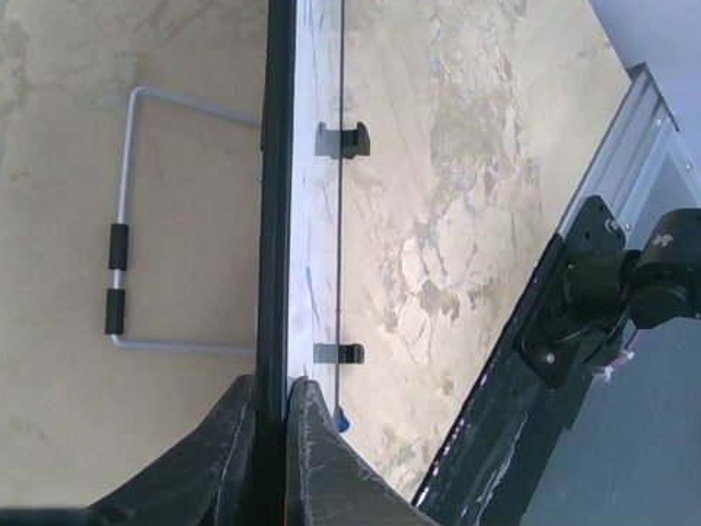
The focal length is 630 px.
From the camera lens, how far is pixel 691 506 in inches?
28.75

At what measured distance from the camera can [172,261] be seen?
0.38 m

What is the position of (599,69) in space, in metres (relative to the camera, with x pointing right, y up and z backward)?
(0.266, 0.207, -0.695)

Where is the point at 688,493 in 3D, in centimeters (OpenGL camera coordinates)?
(38.6, -26.4, -72.6)

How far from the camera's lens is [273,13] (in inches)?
5.13

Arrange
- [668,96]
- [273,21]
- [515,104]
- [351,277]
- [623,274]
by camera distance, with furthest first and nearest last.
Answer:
[668,96]
[515,104]
[623,274]
[351,277]
[273,21]

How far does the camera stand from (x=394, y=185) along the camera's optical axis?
0.49 meters

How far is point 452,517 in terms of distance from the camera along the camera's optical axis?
0.50 m

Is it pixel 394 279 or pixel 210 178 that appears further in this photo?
pixel 394 279

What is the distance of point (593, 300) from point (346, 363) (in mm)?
257

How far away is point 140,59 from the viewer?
37.3 centimetres

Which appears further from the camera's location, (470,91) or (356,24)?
(470,91)

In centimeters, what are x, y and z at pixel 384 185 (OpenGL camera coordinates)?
(2.5, 5.9, -48.8)

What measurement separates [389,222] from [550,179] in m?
0.22

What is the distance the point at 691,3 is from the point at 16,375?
2.303ft

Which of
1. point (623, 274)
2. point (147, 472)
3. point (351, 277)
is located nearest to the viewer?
point (147, 472)

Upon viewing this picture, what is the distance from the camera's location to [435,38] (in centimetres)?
53.8

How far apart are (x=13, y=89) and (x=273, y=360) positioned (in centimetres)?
29.0

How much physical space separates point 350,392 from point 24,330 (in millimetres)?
224

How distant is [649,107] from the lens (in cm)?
74.5

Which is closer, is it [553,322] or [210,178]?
[210,178]

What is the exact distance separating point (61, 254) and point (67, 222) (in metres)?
0.02

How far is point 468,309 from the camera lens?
1.757 feet
